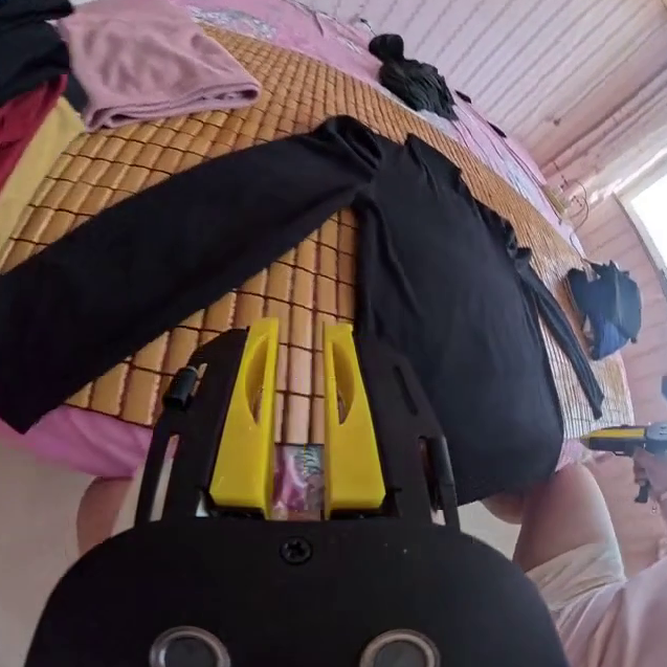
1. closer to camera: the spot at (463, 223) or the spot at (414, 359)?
the spot at (414, 359)
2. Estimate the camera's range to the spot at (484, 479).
Looks like 35.8 centimeters.
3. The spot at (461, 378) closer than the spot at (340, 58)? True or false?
true
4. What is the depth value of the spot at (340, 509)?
6.3 centimeters or so.
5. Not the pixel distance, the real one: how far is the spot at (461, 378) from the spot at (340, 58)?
Best guess: 104.5 centimeters.
